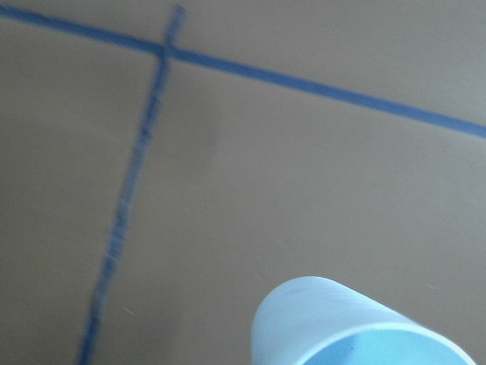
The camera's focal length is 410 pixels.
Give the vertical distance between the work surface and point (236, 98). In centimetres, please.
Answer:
about 0.0 cm
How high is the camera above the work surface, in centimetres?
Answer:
about 34.5 cm
